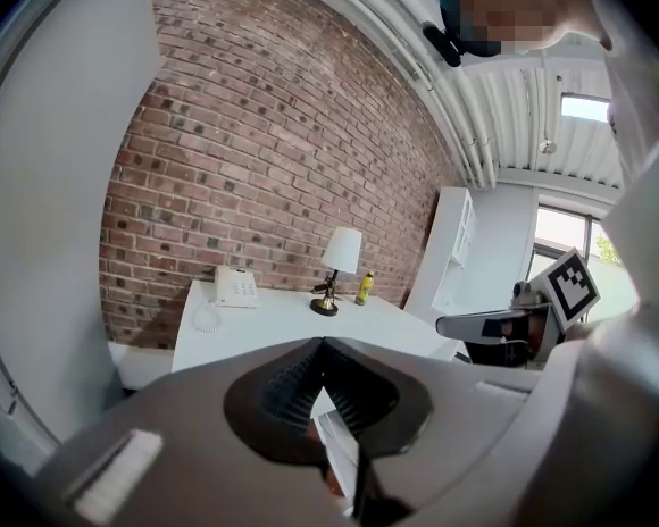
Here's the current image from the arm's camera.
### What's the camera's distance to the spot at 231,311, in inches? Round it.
20

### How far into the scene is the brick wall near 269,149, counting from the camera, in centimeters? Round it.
62

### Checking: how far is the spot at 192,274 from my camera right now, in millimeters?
590

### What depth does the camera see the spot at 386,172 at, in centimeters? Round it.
108

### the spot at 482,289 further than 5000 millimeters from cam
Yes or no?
No

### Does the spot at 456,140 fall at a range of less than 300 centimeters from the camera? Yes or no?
Yes

